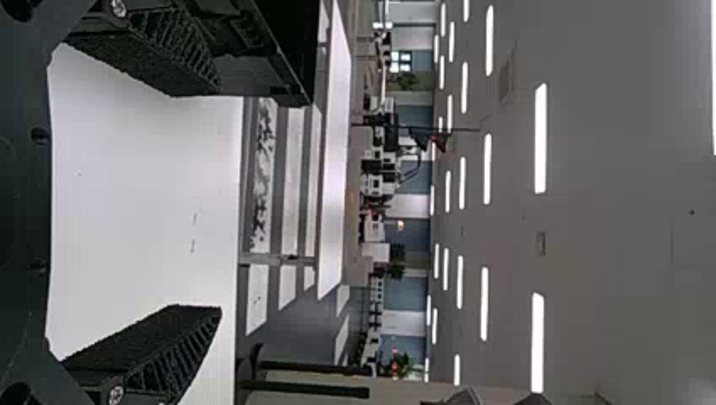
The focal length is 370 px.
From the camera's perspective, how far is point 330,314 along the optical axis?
6.19 metres

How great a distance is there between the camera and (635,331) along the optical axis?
251.1 centimetres

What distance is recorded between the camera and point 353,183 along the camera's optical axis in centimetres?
768.8

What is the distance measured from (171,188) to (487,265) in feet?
21.91

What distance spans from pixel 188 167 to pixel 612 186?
3.27 metres

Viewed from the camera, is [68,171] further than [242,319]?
No

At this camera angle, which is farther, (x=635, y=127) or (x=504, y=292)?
(x=504, y=292)

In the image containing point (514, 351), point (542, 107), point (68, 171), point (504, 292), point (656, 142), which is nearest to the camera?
point (68, 171)

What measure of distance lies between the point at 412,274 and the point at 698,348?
1068.1cm

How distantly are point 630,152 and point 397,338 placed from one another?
11255 mm

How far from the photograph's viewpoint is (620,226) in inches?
108.01

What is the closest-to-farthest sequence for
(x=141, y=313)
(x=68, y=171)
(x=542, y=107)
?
(x=68, y=171) < (x=141, y=313) < (x=542, y=107)

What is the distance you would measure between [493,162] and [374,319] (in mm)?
8312

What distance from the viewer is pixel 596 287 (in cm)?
301.0

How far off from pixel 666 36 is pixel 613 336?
215.4 cm

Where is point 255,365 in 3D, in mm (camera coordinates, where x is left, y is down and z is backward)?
(767, 1236, -2731)

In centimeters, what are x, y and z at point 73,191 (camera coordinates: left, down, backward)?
(23.5, -0.8, -29.9)

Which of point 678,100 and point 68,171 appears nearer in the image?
point 68,171

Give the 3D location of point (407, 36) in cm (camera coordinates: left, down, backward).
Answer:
(-159.8, -531.0, -1174.6)

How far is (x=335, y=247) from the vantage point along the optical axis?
1.66 m

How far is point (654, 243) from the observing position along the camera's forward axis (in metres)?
2.38

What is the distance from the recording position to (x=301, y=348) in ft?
13.86

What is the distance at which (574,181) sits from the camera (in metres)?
3.48
